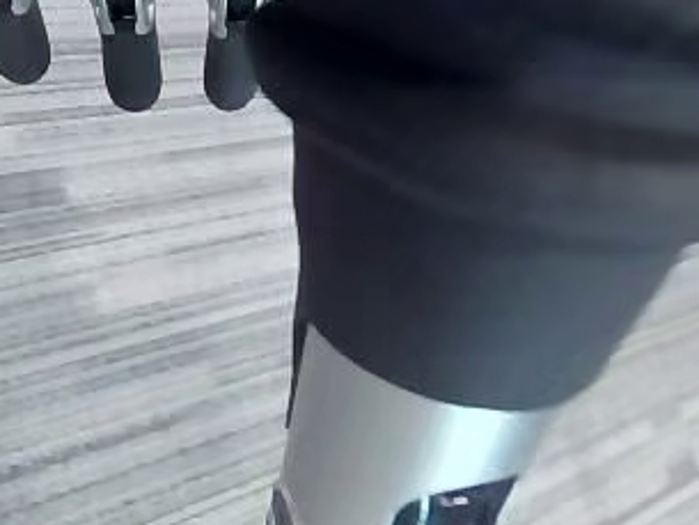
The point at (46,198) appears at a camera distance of 56.8 cm.
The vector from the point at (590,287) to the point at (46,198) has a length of 57.4 cm.
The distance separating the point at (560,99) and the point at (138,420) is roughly 59.5 cm.
